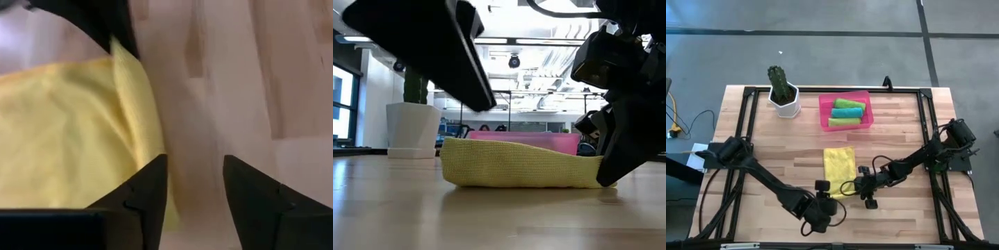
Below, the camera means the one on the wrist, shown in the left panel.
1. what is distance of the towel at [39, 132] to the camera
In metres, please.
0.210 m.
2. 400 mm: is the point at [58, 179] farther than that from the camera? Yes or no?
No.
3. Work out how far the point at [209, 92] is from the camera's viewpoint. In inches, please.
7.0 in.
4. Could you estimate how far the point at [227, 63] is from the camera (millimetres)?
181 mm.
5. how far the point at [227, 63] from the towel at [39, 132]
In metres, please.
0.177 m.
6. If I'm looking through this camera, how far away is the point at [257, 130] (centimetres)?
16.3 cm.
